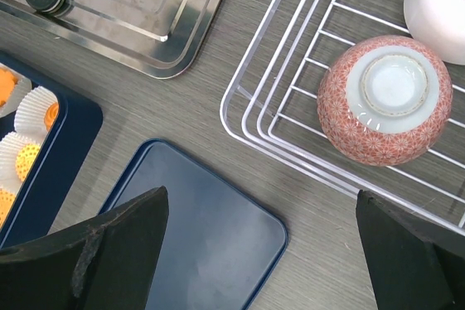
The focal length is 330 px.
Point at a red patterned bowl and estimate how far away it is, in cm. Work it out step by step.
Location: (384, 99)
Endpoints: (338, 149), (434, 53)
Apparent size = √((434 - 338)² + (149 - 53)²) = 136 px
True size ≈ 10.7 cm
Distance = focal length × true size / apparent size = 330 × 10.7 / 136 = 26.0 cm
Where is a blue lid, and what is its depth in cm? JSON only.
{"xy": [224, 245], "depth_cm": 33.1}
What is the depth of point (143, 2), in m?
0.36
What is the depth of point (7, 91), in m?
0.36
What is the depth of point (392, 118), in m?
0.24
